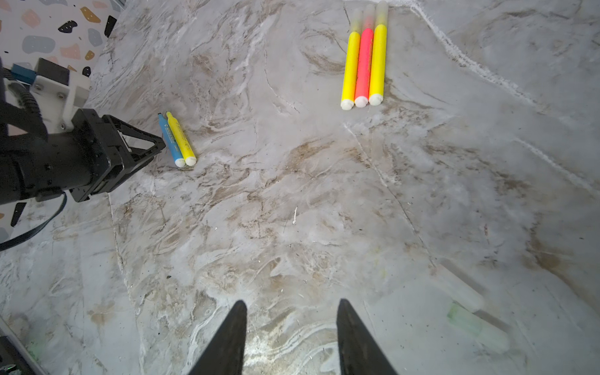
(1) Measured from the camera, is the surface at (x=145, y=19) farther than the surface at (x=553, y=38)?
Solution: Yes
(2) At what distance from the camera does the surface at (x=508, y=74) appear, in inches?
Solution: Approx. 9.0 inches
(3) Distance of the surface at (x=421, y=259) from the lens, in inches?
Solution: Approx. 8.3 inches
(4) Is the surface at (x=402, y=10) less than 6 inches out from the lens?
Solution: No
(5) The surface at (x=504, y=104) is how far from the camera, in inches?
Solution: Approx. 8.8 inches
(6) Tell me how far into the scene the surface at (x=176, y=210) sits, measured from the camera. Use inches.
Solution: Approx. 12.7 inches
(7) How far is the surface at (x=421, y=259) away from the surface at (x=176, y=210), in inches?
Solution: Approx. 12.3 inches
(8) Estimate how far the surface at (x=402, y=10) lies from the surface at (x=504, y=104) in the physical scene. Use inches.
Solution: Approx. 6.4 inches
